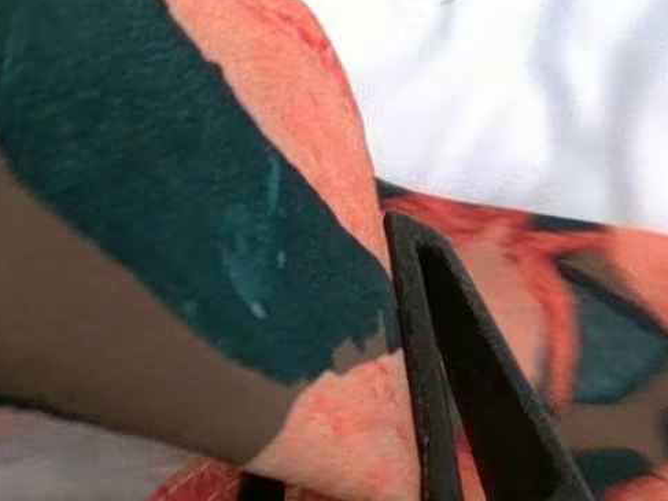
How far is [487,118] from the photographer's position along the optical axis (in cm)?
23.3

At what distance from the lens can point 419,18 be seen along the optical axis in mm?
252

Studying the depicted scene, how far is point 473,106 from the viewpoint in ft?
0.78

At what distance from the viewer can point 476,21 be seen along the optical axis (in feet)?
0.80

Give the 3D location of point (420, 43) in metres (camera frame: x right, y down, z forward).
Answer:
(0.024, -0.058, 0.249)

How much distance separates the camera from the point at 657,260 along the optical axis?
0.654ft

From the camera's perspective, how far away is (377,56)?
253 mm

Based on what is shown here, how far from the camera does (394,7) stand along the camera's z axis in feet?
0.84

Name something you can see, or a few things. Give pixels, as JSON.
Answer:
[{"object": "shirt", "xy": [188, 187]}]

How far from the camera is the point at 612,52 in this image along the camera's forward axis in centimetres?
22.6
